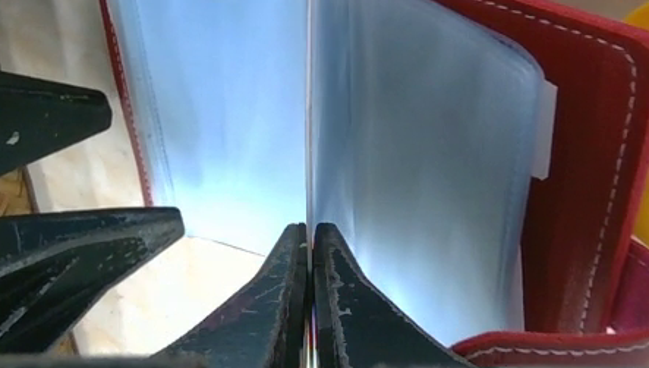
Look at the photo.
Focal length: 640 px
- Which is nearer to the camera, would you say: the spot at (119,321) or the spot at (126,244)?
- the spot at (126,244)
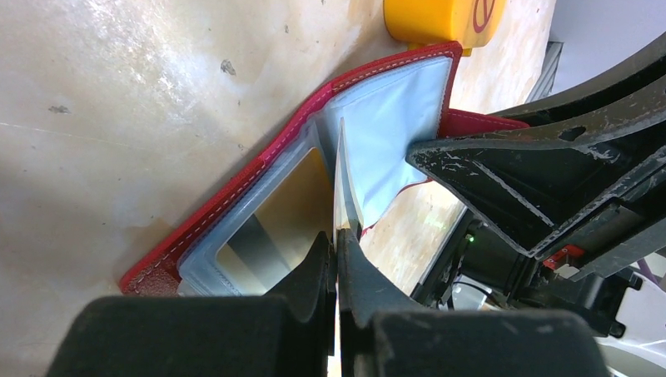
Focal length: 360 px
- Which is nearer to the camera, would you say: the spot at (439,135) or the spot at (183,269)?
- the spot at (183,269)
